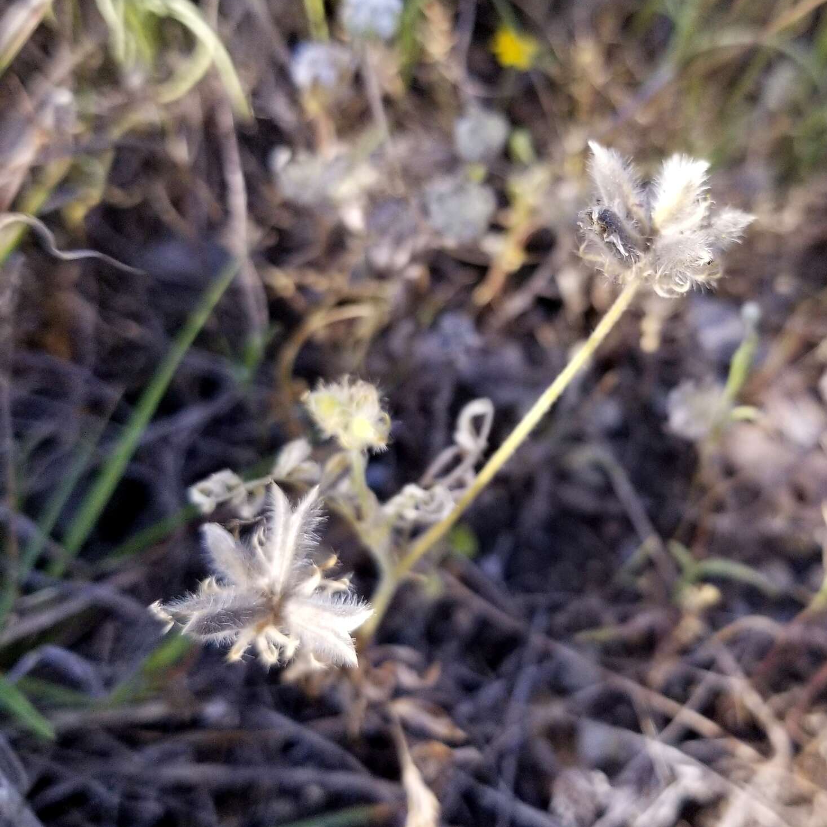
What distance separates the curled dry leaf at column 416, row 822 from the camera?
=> In camera coordinates, the curled dry leaf at column 416, row 822 has a depth of 13.4 cm.
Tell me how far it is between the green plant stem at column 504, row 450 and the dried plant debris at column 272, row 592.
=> A string stretched from the green plant stem at column 504, row 450 to the dried plant debris at column 272, row 592 would measure 2.7 cm.
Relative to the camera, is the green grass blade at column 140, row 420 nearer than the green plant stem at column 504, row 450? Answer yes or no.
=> No.
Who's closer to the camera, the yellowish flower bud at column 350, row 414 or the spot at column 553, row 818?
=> In the comparison between the yellowish flower bud at column 350, row 414 and the spot at column 553, row 818, the closer to the camera is the yellowish flower bud at column 350, row 414.
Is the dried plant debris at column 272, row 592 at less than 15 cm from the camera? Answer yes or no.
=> Yes.
